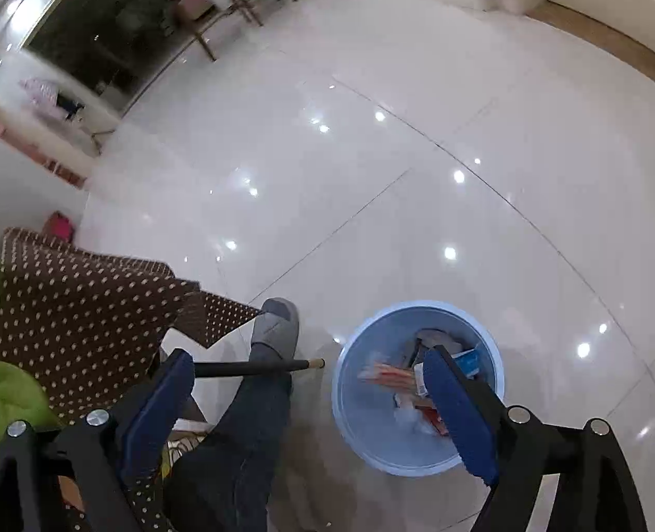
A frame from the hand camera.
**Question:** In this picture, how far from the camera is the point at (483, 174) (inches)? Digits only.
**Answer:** 31.0

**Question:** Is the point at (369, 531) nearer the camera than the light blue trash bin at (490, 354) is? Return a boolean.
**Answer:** false

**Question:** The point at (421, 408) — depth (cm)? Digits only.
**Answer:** 58.9

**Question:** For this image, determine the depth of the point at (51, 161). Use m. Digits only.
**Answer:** 2.904

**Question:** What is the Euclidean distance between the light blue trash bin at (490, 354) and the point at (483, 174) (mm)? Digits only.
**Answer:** 584

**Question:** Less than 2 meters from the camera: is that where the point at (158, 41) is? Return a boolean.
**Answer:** false

